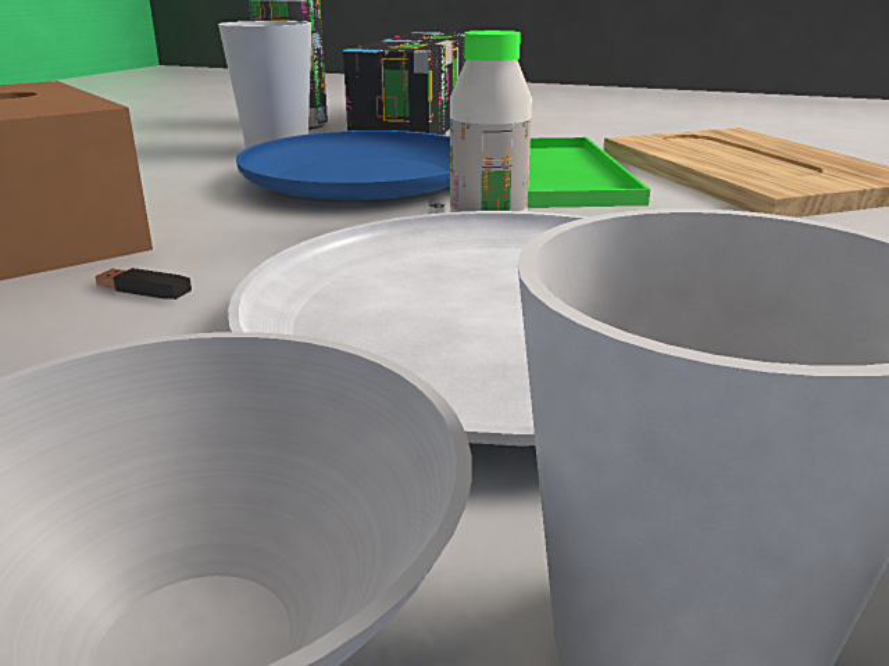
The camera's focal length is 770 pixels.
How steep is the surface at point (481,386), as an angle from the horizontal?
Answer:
0°
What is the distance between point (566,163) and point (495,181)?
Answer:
20.2 cm
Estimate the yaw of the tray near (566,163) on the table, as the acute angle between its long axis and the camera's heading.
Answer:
4°
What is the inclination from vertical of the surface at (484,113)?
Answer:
0°
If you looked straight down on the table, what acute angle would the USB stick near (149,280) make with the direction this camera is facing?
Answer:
69°
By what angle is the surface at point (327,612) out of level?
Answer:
48°
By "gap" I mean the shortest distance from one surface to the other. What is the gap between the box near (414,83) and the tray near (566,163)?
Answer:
4.5 cm
